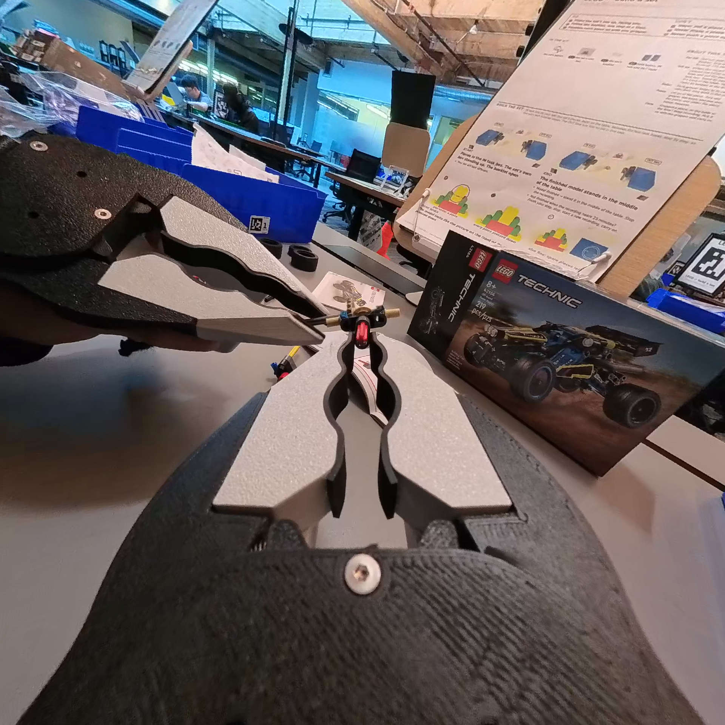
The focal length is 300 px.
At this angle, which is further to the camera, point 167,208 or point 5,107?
point 5,107

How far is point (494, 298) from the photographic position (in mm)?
318

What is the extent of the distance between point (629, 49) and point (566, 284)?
0.40m

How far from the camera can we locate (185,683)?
0.128ft

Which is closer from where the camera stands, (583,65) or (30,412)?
(30,412)

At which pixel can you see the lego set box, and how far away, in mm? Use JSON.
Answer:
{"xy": [549, 353], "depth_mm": 291}

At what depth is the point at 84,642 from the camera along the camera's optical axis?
0.149 feet

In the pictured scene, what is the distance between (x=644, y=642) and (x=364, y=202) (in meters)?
2.42

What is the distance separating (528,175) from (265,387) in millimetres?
445

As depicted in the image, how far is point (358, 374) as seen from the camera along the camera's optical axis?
0.27 meters

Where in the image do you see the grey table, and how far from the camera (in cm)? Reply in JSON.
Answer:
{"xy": [98, 431], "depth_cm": 17.8}

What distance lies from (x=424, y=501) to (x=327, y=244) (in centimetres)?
70.1

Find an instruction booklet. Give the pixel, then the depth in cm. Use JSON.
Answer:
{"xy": [349, 290], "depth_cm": 48.4}

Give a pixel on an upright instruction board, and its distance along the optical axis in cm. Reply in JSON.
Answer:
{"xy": [569, 157], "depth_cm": 39.7}

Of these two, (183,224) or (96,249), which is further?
(183,224)

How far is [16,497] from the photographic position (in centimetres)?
14.1

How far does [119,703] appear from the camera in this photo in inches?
1.48

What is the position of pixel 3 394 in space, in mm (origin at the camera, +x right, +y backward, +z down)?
(-212, -180, 19)

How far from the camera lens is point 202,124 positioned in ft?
10.55

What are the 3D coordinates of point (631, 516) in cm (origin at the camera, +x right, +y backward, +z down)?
(22.7, -25.7, 13.0)

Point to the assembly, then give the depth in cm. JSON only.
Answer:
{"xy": [363, 313], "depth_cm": 15.6}

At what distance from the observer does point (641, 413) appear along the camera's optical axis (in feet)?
0.82
